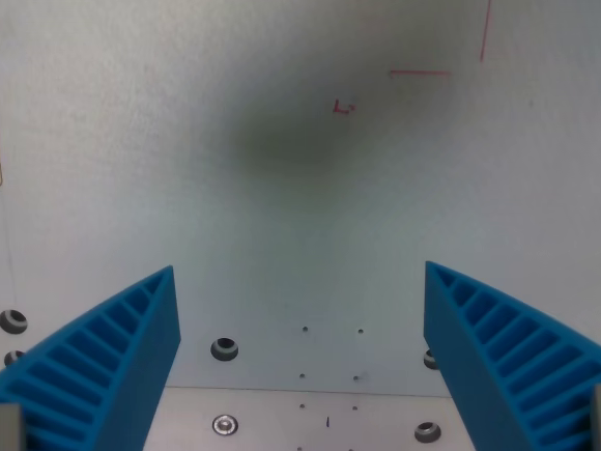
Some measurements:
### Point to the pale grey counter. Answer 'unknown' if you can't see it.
(168, 135)

